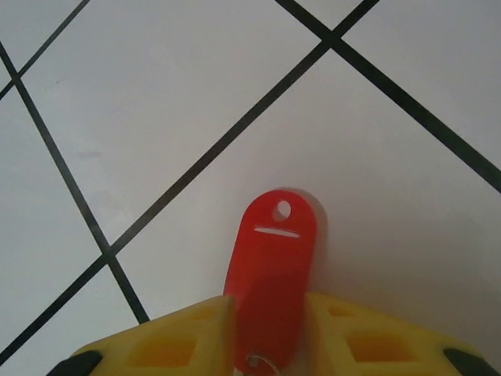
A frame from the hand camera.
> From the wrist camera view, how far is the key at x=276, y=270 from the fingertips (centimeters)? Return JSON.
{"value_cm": 1.1}
